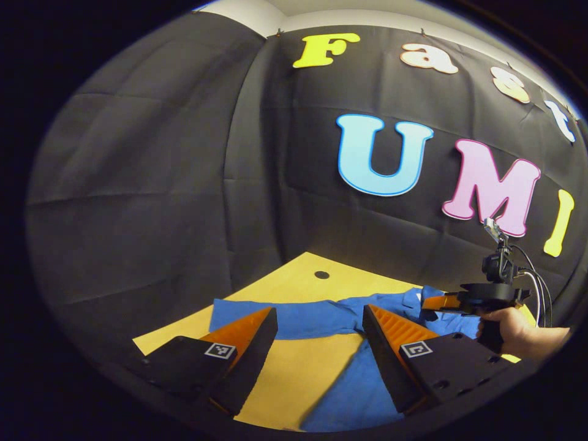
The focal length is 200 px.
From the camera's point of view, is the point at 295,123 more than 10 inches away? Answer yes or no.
yes
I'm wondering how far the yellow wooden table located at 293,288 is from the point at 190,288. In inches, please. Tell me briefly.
About 18.4 inches apart.
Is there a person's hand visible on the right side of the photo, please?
Yes, a hand is visible on the right.
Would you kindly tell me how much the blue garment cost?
I can't tell from the photo.
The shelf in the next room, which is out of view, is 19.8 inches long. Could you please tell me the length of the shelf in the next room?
19.8 inches.
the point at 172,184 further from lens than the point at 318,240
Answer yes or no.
no
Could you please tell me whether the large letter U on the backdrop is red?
No, the large letter U is light blue.
